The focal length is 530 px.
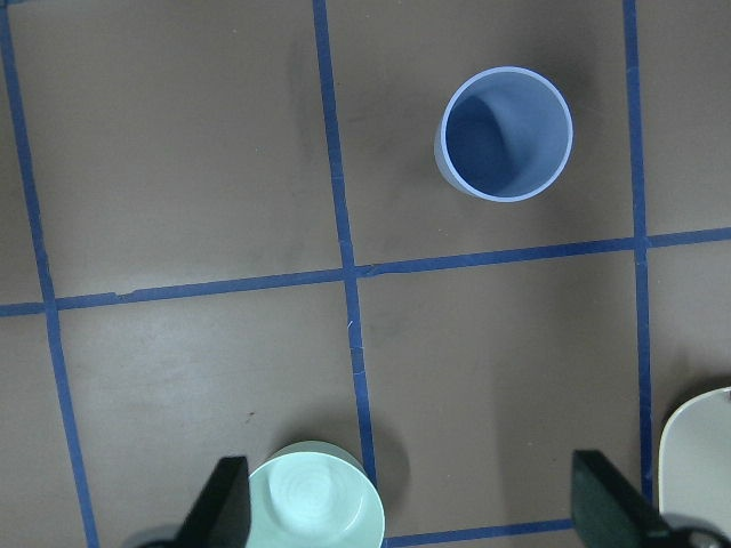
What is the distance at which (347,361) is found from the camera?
435 mm

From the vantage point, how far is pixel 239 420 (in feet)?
1.45

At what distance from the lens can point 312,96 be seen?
0.41 meters

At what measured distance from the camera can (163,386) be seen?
0.44 metres

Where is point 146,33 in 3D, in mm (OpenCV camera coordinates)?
(-171, -180, 399)

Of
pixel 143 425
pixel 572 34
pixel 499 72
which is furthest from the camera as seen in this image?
pixel 143 425

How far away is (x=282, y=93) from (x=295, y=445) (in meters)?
0.28

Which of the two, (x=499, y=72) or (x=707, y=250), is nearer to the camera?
(x=499, y=72)

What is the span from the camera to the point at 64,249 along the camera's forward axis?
42.0 cm

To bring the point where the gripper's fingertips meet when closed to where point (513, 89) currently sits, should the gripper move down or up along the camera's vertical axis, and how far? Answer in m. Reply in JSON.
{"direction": "up", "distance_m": 0.177}

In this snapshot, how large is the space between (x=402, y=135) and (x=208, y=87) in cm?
15.4

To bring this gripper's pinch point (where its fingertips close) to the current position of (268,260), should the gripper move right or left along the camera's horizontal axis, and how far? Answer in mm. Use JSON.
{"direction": "left", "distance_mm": 94}

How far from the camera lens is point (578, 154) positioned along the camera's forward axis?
1.367 feet

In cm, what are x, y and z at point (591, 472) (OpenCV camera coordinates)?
(5.5, 5.1, 13.2)

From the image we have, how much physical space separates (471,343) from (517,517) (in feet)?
0.53

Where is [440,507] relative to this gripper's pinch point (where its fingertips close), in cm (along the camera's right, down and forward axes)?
(4.7, 14.4, 29.3)

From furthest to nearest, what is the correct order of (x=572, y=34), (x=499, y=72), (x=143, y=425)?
(x=143, y=425) > (x=572, y=34) > (x=499, y=72)

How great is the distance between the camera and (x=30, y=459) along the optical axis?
0.44 m

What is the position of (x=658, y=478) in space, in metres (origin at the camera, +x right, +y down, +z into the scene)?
(0.246, 0.179, 0.452)

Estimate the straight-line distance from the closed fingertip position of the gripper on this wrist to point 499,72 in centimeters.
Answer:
24.0

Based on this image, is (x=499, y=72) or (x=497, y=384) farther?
(x=497, y=384)

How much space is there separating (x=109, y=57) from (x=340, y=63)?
0.18 m

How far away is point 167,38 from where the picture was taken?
0.40 meters

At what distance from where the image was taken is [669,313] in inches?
17.06

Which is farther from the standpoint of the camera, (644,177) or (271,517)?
(271,517)

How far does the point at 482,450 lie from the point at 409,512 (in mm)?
83

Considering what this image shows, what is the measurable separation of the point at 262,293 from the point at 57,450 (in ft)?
0.72
